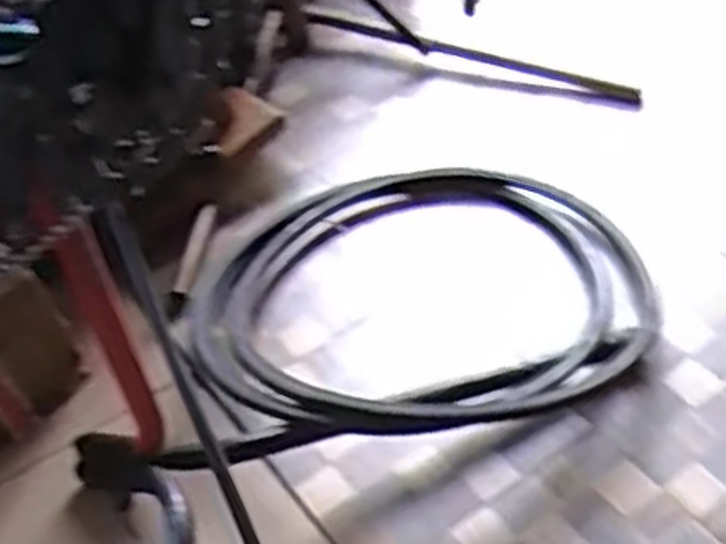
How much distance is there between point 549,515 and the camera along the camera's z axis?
1.355 m

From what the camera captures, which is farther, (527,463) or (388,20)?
(388,20)

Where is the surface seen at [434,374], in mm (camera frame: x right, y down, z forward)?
(117, 167, 1671)

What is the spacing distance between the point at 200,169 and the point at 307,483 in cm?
59.7

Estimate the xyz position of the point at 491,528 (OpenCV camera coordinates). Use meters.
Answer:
(0.172, 0.343, 1.365)

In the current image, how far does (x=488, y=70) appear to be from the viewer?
6.753 ft

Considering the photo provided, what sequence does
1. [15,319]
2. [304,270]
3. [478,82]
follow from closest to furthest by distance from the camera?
1. [15,319]
2. [304,270]
3. [478,82]

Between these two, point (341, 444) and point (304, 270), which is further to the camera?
point (304, 270)

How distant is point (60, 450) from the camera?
5.040ft

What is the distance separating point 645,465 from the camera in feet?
4.555

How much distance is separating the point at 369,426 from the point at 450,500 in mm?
159

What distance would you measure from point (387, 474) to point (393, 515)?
0.216 feet

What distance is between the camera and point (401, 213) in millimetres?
1798

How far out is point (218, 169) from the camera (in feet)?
5.919

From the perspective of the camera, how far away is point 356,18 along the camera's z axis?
85.86 inches

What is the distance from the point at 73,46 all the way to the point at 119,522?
0.898m

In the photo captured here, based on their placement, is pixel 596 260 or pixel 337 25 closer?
pixel 596 260

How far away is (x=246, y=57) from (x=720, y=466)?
117.0 cm

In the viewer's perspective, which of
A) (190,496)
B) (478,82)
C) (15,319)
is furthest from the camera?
(478,82)

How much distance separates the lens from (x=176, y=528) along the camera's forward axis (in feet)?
4.285

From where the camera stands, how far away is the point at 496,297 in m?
1.694

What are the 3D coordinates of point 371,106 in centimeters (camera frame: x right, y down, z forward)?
(1.7, -32.8, 203.2)

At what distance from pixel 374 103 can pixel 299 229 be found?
38.6 centimetres
